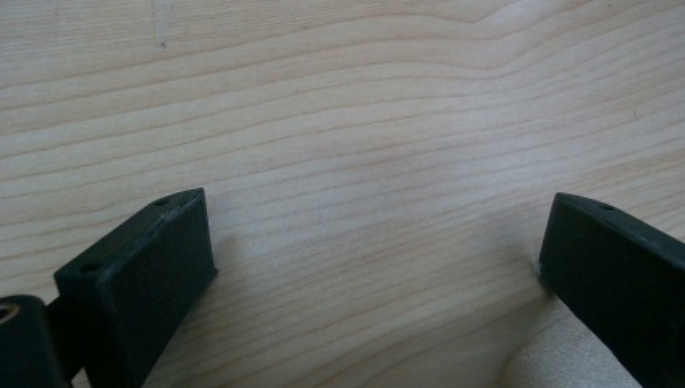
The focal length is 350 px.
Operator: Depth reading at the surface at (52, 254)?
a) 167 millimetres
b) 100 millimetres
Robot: b
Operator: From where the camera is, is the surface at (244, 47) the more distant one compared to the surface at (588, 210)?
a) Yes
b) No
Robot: a
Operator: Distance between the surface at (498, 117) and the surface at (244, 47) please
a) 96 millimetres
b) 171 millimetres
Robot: a
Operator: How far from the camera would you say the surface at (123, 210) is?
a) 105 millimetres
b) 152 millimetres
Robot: a
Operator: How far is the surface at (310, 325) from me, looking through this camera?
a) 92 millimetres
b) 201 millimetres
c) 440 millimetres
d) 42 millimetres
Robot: a
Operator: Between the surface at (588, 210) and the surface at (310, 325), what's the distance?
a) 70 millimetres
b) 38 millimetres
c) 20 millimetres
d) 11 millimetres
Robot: a
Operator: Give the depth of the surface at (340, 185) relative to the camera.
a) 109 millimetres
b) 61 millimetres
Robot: a
